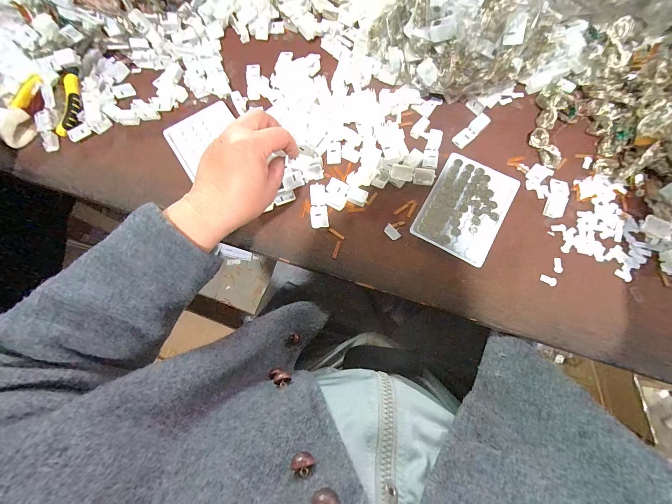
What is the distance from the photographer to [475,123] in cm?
41.9

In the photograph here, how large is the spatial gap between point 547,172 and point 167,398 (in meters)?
0.48

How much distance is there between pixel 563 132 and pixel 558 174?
2.45 inches

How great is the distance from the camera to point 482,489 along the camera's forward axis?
189mm

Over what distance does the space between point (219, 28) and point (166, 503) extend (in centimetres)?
60.6

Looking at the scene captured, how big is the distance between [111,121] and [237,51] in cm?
22.0

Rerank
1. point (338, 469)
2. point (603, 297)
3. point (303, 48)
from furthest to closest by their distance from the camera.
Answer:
1. point (303, 48)
2. point (603, 297)
3. point (338, 469)

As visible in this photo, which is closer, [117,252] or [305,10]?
[117,252]

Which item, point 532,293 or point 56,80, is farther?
point 56,80

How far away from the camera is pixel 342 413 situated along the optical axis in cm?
22.3

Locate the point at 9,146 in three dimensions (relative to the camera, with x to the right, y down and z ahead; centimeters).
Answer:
(-47.2, -15.3, 43.7)

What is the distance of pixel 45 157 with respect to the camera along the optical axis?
17.64 inches

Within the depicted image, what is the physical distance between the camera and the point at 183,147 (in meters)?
0.43

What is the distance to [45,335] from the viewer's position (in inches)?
8.98

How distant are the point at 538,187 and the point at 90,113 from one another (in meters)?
0.63

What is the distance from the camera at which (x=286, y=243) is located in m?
0.38

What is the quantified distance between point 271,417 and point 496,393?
0.21 meters

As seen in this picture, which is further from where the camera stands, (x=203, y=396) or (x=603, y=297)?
(x=603, y=297)

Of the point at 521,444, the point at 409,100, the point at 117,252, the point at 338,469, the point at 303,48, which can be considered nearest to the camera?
the point at 338,469

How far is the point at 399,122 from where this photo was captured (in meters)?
0.42

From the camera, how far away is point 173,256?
0.25m

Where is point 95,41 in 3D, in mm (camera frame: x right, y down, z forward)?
(-368, -322, 463)

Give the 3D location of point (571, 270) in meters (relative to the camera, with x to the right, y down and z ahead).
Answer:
(0.281, 0.022, 0.362)
